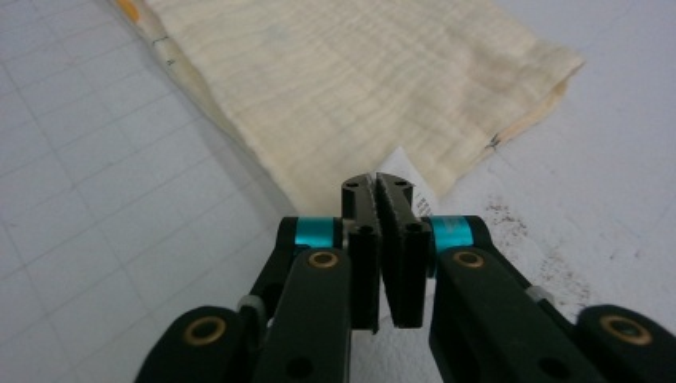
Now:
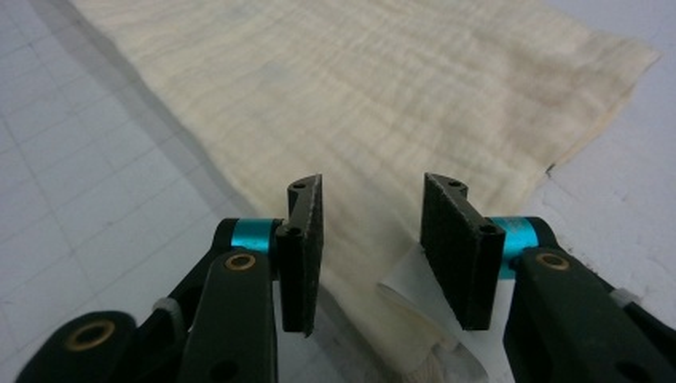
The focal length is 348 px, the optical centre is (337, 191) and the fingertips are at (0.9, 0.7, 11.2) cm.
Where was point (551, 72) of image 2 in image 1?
[502, 67]
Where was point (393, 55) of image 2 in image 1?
[379, 36]
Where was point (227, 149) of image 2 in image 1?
[228, 88]
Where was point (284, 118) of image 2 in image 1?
[279, 73]
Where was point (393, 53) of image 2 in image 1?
[379, 35]
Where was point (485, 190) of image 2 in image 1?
[438, 148]
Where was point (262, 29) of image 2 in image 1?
out of view
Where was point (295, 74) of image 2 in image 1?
[295, 38]
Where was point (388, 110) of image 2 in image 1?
[368, 80]
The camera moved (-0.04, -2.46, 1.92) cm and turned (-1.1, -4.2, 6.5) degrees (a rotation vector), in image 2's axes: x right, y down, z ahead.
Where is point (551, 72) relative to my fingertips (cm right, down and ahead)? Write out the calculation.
Match in image 1: (502, 67)
Lens distortion: small
Without the rotation = (502, 67) rotated by (1.1, 4.2, -6.5) degrees = (519, 34)
Shift in y = 34 − 72 = -38 px
Pixels from centre = 34 − 191 = -157 px
Depth = (focal length × move down − pixels from centre × move ahead) ÷ shift = (348 × (-2.46) − (-157) × 1.92) ÷ (-38) = (-856.08 − (-301.44)) ÷ (-38) = -554.64 ÷ (-38) = 14.6 cm
Right of the camera ≈ 9.1 cm
Down from the camera ≈ -5.1 cm
Offset = (right, down, depth) − fingertips = (9.1, -5.1, 14.6) − (0.9, 0.7, 11.2) = (8.2, -5.8, 3.4) cm
Between the fingers? no
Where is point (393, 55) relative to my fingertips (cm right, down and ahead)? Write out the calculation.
Match in image 1: (379, 36)
Lens distortion: small
Without the rotation = (379, 36) rotated by (1.1, 4.2, -6.5) degrees = (387, 21)
Shift in y = 21 − 55 = -34 px
Pixels from centre = 21 − 191 = -170 px
Depth = (focal length × move down − pixels from centre × move ahead) ÷ shift = (348 × (-2.46) − (-170) × 1.92) ÷ (-34) = (-856.08 − (-326.4)) ÷ (-34) = -529.68 ÷ (-34) = 15.6 cm
Right of the camera = (x − centre x) × depth ÷ focal length = (393 − 337) × 15.6 ÷ 348 = 2.5 cm
Down from the camera = (y − centre y) × depth ÷ focal length = (55 − 191) × 15.6 ÷ 348 = -6.1 cm
Offset = (right, down, depth) − fingertips = (2.5, -6.1, 15.6) − (0.9, 0.7, 11.2) = (1.6, -6.8, 4.4) cm
Between the fingers? no
